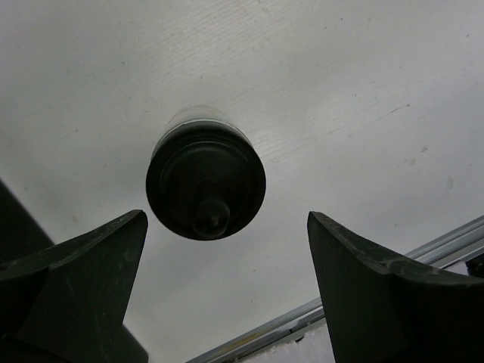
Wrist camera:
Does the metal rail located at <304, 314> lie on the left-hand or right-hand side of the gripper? Right
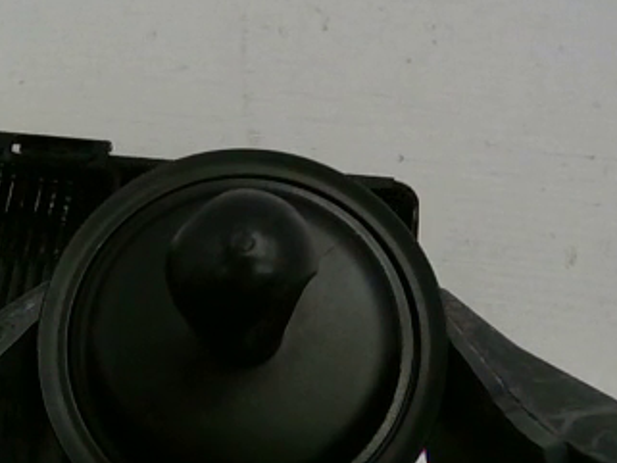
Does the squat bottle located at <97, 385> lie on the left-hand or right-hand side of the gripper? Left
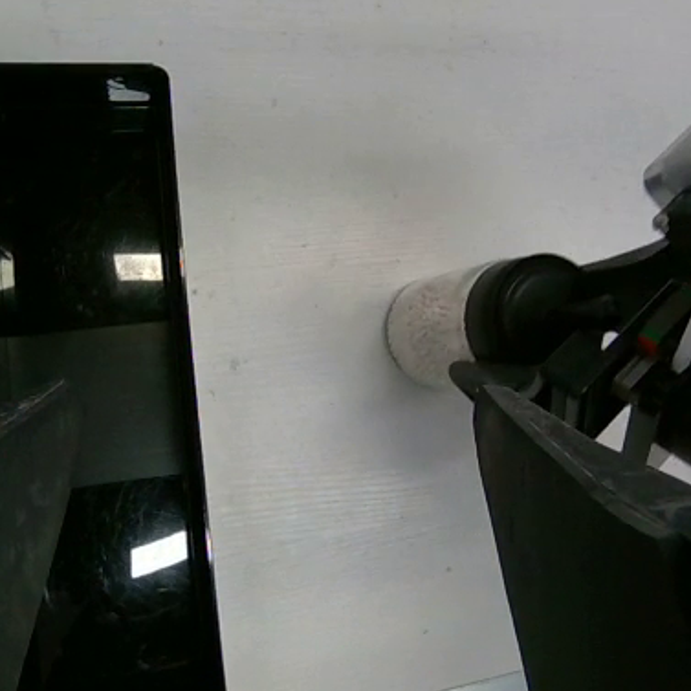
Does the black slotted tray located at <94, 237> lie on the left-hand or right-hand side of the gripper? Left
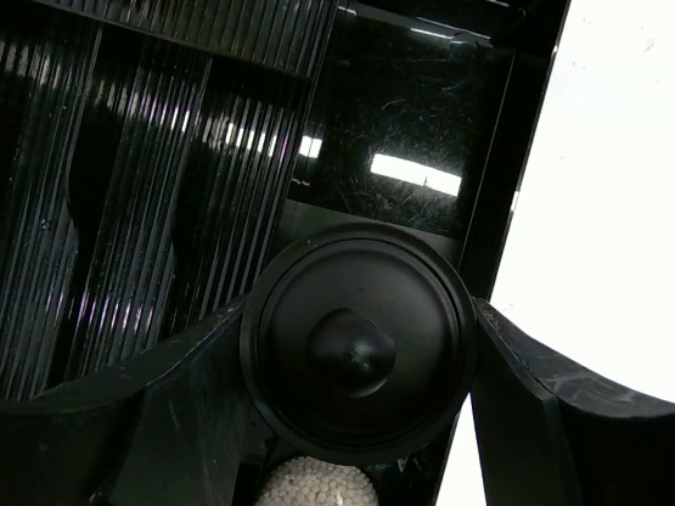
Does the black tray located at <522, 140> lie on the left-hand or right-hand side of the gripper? Right
